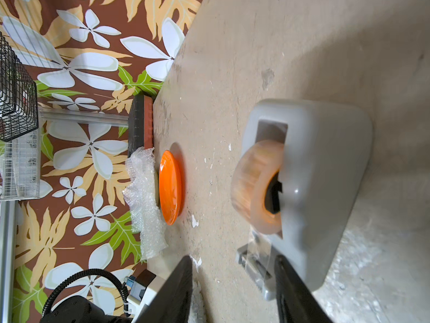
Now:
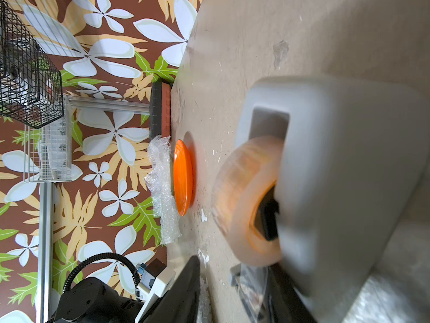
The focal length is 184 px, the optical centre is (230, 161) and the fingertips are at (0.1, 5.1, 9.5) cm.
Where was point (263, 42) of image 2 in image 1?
[252, 68]
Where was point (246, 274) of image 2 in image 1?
[252, 251]
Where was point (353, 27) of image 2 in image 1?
[321, 65]
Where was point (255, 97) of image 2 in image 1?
[259, 112]
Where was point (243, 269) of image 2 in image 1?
[250, 247]
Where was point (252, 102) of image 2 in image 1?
[257, 115]
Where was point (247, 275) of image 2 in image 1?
[254, 251]
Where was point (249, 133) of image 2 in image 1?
[255, 138]
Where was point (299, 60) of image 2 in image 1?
[283, 84]
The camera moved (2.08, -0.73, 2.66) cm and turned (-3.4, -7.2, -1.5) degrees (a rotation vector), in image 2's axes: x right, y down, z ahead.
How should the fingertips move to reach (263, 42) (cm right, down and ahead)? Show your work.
Same point in image 1: (252, 68)
Lens distortion: small
Without the rotation = (252, 68) rotated by (3.4, 7.2, 1.5) degrees = (280, 52)
Parallax in x = 280 - 263 = 17 px
Pixels from centre = 280 - 230 = 50 px
Depth = (focal length · move right - pixels from centre · move ahead) / parallax = (184 · 2.08 - 50 · 2.66) / 17 = (382.72 - 133) / 17 = 249.72 / 17 = 14.7 cm
Right of the camera ≈ 2.6 cm
Down from the camera ≈ -8.9 cm
Offset = (right, down, depth) - fingertips = (2.6, -8.9, 14.7) - (0.1, 5.1, 9.5) = (2.5, -14.0, 5.2) cm
Is that point where the fingertips would close? no
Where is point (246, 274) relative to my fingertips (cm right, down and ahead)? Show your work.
Same point in image 1: (252, 251)
Lens distortion: small
Without the rotation = (252, 251) rotated by (3.4, 7.2, 1.5) degrees = (273, 240)
Parallax in y = 240 - 274 = -34 px
Pixels from centre = 240 - 161 = 79 px
Depth = (focal length · move down - pixels from centre · move ahead) / parallax = (184 · (-0.73) - 79 · 2.66) / (-34) = (-134.32 - 210.14) / (-34) = -344.46 / (-34) = 10.1 cm
Right of the camera ≈ 0.9 cm
Down from the camera ≈ 5.8 cm
Offset = (right, down, depth) - fingertips = (0.9, 5.8, 10.1) - (0.1, 5.1, 9.5) = (0.8, 0.7, 0.6) cm
Is that point where the fingertips would close? yes
